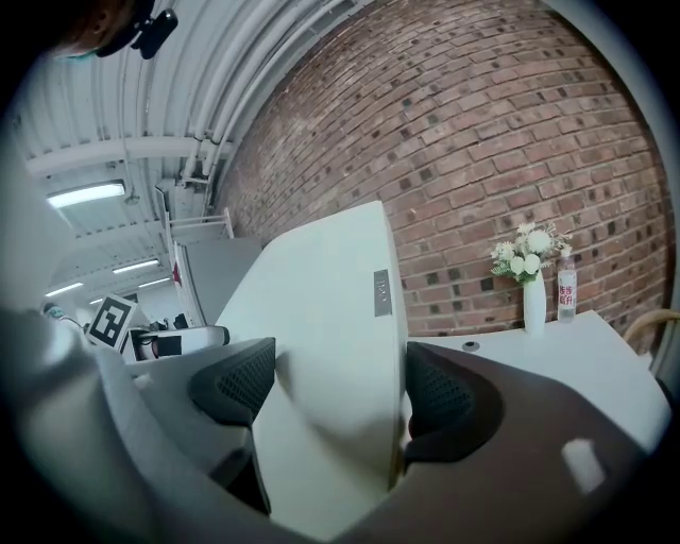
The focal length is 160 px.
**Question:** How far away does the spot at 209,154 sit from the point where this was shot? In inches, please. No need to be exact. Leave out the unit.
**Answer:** 43

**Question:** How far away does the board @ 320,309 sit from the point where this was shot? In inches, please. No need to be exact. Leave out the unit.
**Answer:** 4

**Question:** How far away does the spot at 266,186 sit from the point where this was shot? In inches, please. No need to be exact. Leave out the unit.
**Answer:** 40

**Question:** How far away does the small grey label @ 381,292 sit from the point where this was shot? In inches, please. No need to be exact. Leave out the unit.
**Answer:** 4

